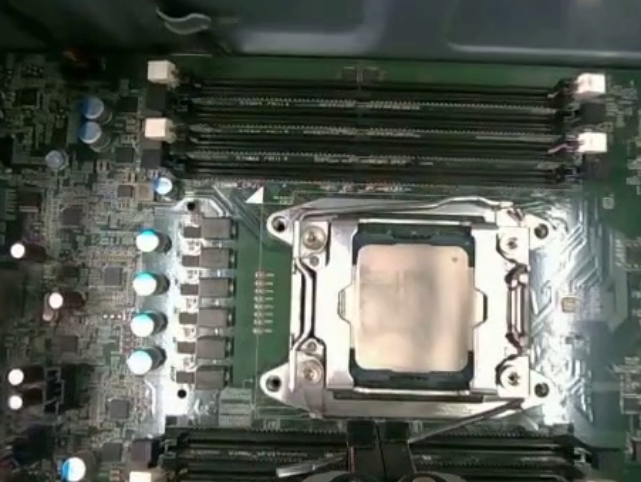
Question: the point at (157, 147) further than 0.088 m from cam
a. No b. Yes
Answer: b

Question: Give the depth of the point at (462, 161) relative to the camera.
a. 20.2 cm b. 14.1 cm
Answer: a

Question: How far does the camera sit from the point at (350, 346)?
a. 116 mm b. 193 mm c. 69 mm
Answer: b

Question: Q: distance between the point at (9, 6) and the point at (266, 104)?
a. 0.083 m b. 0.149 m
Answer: a

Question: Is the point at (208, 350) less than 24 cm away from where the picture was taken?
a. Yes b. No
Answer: a

